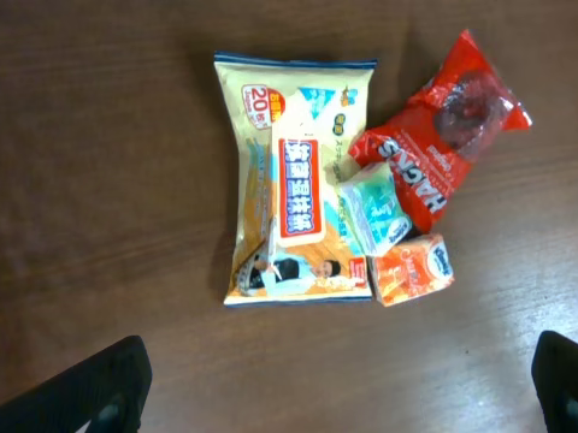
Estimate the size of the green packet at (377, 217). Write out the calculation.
Real size: about 7.3 cm
Edge pixels: (359, 172), (389, 248)
Size in the image = sqrt((389 - 359)^2 + (248 - 172)^2) = 82 px
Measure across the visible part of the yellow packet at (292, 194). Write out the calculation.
Real size: about 20.7 cm
Edge pixels: (290, 301), (295, 62)
Size in the image = sqrt((295 - 290)^2 + (301 - 62)^2) = 239 px
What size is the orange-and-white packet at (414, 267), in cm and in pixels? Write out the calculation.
Real size: about 7.5 cm
Edge pixels: (374, 281), (447, 257)
Size in the image = sqrt((447 - 374)^2 + (281 - 257)^2) = 77 px
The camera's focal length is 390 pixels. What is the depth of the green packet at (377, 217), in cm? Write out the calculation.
Distance from the camera = focal length * real size / size in the image = 390 * 7.3 / 82 = 34.7 cm
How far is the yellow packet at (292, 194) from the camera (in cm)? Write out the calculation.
Distance from the camera = focal length * real size / size in the image = 390 * 20.7 / 239 = 33.8 cm
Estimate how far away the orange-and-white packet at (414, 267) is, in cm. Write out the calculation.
Distance from the camera = focal length * real size / size in the image = 390 * 7.5 / 77 = 38.0 cm
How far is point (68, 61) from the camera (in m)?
0.333
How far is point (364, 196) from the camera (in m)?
0.335
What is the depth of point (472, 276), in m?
0.416
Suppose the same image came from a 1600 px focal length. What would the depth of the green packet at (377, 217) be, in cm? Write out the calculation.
Distance from the camera = focal length * real size / size in the image = 1600 * 7.3 / 82 = 142.4 cm
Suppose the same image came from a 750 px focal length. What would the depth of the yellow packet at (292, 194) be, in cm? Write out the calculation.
Distance from the camera = focal length * real size / size in the image = 750 * 20.7 / 239 = 65.0 cm
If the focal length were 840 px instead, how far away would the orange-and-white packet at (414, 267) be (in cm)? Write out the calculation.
Distance from the camera = focal length * real size / size in the image = 840 * 7.5 / 77 = 81.8 cm
